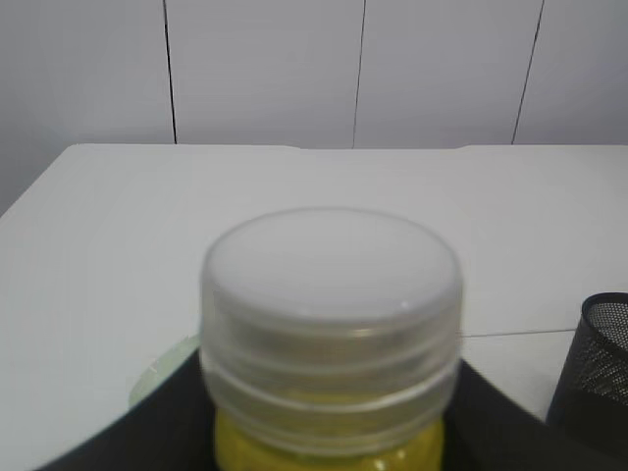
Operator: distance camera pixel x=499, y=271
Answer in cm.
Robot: 57.1 cm
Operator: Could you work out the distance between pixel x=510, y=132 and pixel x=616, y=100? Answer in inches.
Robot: 10.7 in
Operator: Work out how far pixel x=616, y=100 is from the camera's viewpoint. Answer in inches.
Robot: 47.1 in
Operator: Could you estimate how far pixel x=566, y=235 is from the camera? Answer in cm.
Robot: 66.7 cm
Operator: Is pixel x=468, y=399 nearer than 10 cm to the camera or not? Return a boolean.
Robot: true
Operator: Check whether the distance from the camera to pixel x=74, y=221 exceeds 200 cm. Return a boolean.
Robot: false
